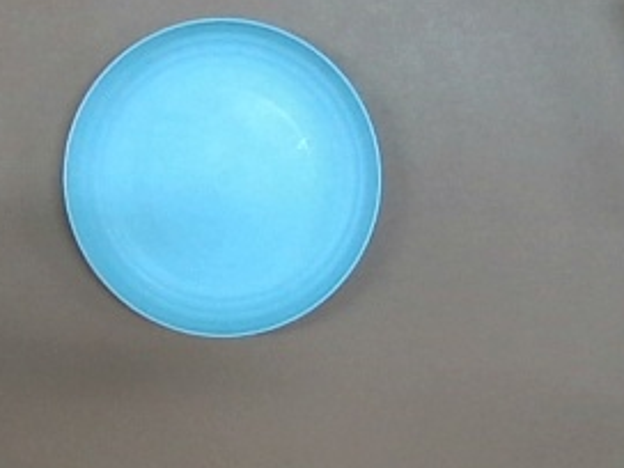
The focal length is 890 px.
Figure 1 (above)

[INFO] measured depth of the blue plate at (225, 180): 57.8 cm.
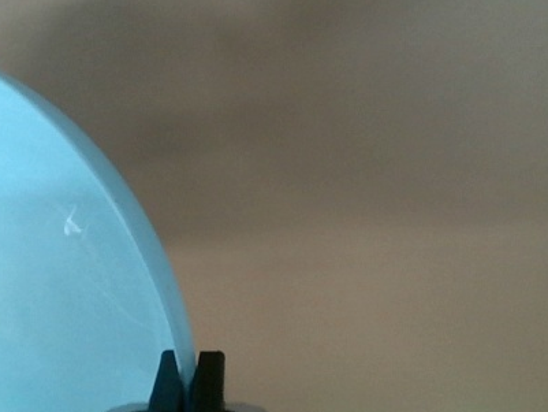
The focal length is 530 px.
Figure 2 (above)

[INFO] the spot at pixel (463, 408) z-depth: 51.9 cm.
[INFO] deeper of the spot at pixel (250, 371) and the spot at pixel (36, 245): The spot at pixel (250, 371).
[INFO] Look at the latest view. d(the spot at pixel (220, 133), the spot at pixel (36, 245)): 20.9 cm.
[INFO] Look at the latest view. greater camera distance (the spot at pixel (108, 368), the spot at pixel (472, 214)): The spot at pixel (472, 214).
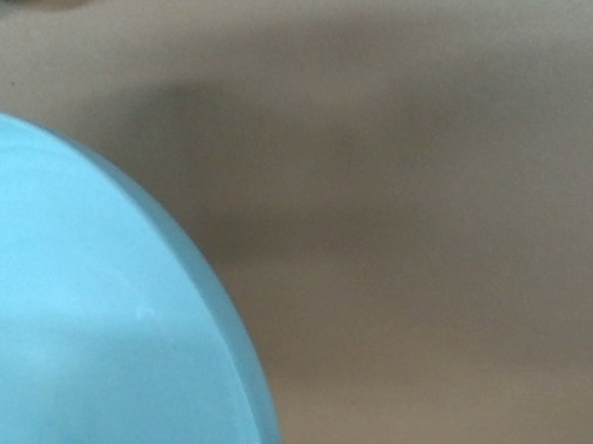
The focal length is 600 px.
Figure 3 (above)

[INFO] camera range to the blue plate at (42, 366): 21.1 cm.
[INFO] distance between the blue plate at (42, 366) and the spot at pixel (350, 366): 26.4 cm.
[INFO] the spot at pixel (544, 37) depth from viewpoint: 32.9 cm.
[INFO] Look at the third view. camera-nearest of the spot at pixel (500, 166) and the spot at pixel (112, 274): The spot at pixel (112, 274).
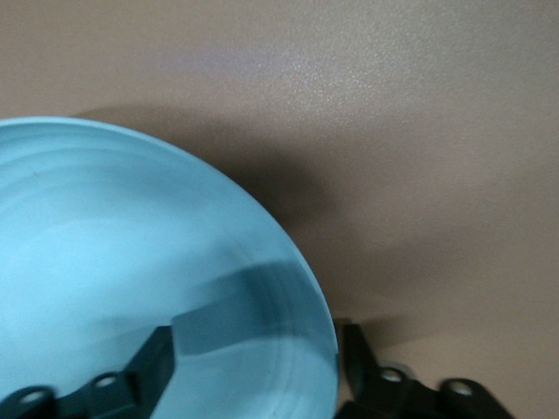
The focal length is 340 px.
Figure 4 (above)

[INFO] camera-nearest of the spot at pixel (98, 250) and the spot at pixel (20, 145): The spot at pixel (20, 145).
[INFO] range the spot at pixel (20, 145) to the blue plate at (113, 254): 5.3 cm.
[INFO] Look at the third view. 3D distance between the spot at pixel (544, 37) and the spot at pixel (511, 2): 2.7 cm.
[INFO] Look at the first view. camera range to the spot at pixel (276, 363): 60.0 cm.
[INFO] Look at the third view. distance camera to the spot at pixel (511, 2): 32.7 cm.
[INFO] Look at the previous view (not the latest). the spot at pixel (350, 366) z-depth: 43.3 cm.
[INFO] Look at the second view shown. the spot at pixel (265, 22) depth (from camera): 34.3 cm.
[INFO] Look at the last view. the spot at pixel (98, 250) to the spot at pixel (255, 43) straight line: 10.6 cm.
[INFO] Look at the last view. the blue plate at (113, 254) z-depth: 14.2 cm.
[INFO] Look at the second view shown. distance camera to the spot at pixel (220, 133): 39.3 cm.
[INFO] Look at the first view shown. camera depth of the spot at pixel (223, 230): 58.1 cm.
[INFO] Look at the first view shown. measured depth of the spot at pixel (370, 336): 60.1 cm.
